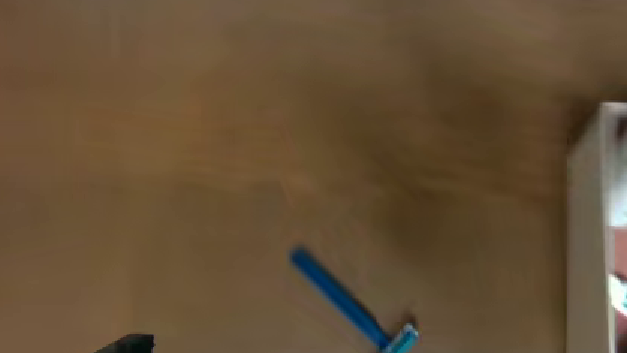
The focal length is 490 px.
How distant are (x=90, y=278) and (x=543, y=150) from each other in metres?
0.392

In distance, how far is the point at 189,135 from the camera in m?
0.458

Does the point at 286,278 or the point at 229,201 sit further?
the point at 229,201

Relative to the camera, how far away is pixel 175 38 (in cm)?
50.2

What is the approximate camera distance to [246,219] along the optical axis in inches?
16.43

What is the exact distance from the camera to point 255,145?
44.1 cm

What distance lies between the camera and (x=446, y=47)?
0.438 metres

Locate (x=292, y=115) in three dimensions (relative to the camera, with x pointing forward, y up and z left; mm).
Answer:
(444, 54, 17)

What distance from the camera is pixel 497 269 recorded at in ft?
1.176

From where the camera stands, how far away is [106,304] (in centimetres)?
41.5

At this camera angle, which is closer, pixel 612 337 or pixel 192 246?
pixel 612 337

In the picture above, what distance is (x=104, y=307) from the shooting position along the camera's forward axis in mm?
415

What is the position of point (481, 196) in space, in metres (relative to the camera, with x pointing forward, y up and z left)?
(0.382, -0.016, -0.137)

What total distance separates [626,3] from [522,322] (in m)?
0.311

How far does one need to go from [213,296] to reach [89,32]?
31.0 cm

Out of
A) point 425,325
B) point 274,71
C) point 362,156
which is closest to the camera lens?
point 425,325

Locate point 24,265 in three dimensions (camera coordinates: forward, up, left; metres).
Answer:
(0.443, -0.076, 0.242)

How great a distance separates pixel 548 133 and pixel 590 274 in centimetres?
14.0

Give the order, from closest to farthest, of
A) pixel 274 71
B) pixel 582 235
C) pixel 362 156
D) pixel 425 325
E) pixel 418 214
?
pixel 582 235 < pixel 425 325 < pixel 418 214 < pixel 362 156 < pixel 274 71

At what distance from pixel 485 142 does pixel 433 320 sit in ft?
0.506

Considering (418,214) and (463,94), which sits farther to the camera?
(463,94)

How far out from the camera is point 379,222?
0.392 m

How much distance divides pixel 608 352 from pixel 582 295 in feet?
0.201
